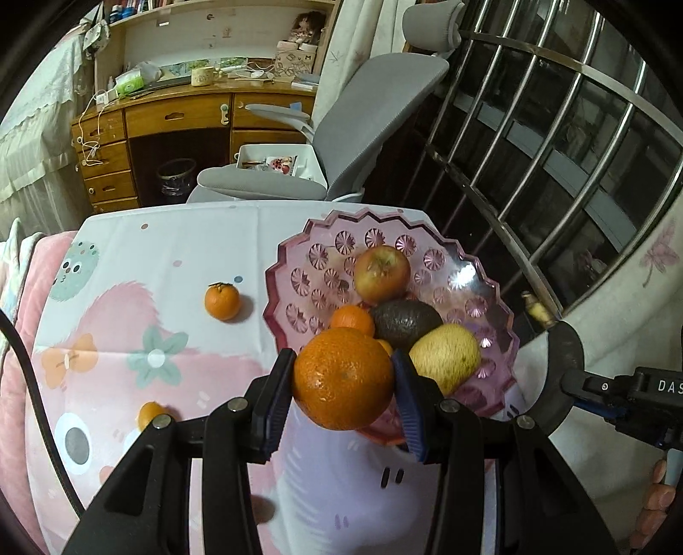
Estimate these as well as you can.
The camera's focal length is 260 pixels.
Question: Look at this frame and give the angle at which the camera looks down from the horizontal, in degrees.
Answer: 48

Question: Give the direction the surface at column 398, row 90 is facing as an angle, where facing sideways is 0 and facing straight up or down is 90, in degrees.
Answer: 21

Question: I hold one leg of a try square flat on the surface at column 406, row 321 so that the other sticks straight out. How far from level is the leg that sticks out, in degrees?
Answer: 64

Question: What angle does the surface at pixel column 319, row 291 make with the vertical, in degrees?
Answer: 50

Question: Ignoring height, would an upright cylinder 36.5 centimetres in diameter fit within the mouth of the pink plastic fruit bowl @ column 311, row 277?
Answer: Nope.

